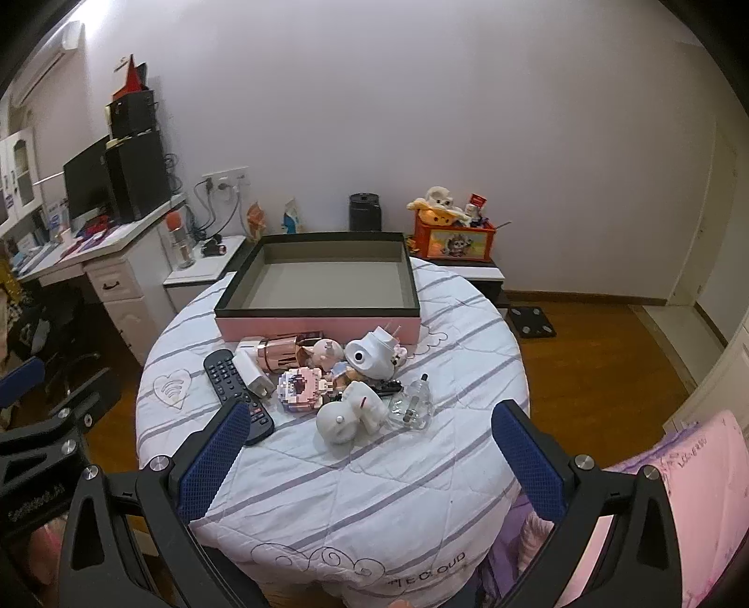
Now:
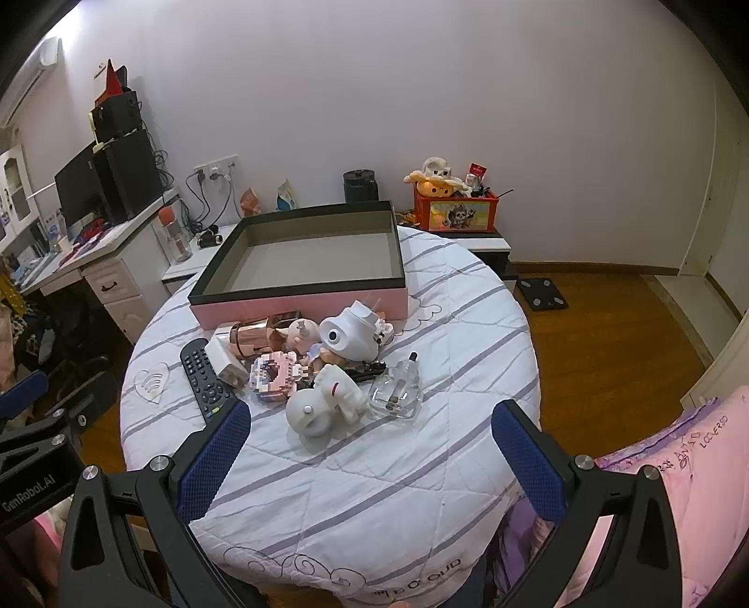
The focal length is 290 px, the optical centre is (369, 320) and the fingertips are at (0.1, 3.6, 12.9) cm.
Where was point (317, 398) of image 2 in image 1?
[346, 410]
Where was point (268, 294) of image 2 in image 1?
[292, 314]
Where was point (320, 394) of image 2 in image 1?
[349, 406]
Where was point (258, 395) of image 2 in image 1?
[285, 405]
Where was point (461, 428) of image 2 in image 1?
[465, 438]
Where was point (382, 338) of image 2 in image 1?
[397, 360]
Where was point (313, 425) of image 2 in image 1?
[341, 433]
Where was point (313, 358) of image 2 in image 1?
[338, 374]
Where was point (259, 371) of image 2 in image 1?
[287, 383]
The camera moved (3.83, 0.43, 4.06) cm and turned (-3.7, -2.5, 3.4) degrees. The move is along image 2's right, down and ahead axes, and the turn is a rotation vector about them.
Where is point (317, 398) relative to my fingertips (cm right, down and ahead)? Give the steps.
Match in image 1: (346, 410)
Lens distortion: small
Without the rotation = (346, 410) rotated by (3.7, 2.5, -3.4) degrees = (364, 390)
Disparity in x = 364 − 317 = 47 px
Pixels from centre = 364 − 369 = -5 px
Depth = (focal length × move right − pixels from centre × move ahead) / disparity = (290 × 3.83 − (-5) × 4.06) / 47 = (1110.7 − (-20.3)) / 47 = 1131 / 47 = 24.1 cm
Right of the camera ≈ -4.5 cm
Down from the camera ≈ 6.7 cm
Offset = (right, down, depth) − fingertips = (-4.5, 6.7, 24.1) − (0.1, 3.6, 12.9) = (-4.6, 3.1, 11.2) cm
Would the fingertips close on that exact spot? no
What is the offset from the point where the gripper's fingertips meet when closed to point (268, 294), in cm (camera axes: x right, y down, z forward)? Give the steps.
Match in image 1: (292, 314)
Lens distortion: too large to triangulate
Estimated depth ≈ 32.3 cm
Right of the camera ≈ -11.7 cm
Down from the camera ≈ -3.0 cm
Offset = (right, down, depth) − fingertips = (-11.7, -3.0, 32.3) − (0.1, 3.6, 12.9) = (-11.8, -6.6, 19.4) cm
Would the fingertips close on that exact spot? no
